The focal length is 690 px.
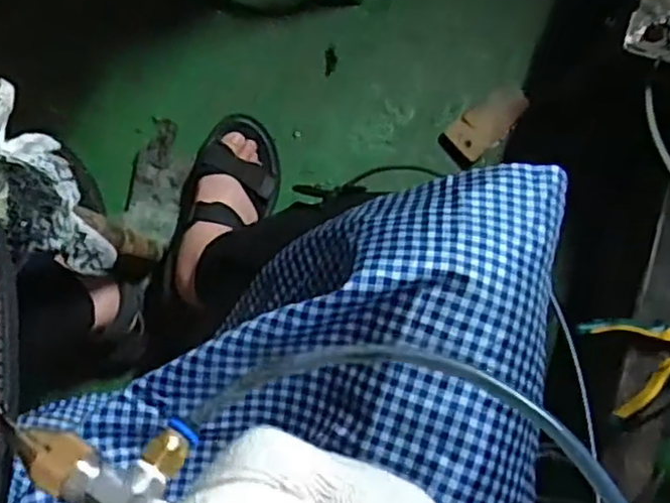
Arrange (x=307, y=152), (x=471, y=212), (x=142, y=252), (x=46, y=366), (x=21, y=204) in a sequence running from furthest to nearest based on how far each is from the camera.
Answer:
(x=307, y=152)
(x=142, y=252)
(x=46, y=366)
(x=471, y=212)
(x=21, y=204)

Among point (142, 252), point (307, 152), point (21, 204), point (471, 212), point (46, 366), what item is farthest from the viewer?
point (307, 152)

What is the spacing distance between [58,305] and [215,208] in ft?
0.69

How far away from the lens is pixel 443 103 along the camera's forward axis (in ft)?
3.09

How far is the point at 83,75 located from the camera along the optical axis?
3.016ft

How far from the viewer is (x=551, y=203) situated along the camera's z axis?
471mm

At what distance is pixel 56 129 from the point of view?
2.970 feet

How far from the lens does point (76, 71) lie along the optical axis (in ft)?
3.01

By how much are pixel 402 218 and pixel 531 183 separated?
0.318 ft

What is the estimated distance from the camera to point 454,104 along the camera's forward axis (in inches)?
37.03

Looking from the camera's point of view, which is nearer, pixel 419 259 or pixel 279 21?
pixel 419 259

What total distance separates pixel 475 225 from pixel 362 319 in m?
0.09

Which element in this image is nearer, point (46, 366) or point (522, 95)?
point (46, 366)

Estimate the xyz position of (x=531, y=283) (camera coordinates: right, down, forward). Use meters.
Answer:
(0.124, 0.020, 0.436)

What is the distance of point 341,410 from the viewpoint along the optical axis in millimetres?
435

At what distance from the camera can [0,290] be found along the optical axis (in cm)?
22.4

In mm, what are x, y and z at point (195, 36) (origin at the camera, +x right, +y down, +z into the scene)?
(-194, -300, 951)

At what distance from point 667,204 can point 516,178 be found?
38.1 cm

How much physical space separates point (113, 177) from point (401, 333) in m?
0.60

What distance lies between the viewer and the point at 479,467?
0.40 m

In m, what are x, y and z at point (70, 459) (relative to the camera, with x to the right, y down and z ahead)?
(-0.077, 0.060, 0.200)

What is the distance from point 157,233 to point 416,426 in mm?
561
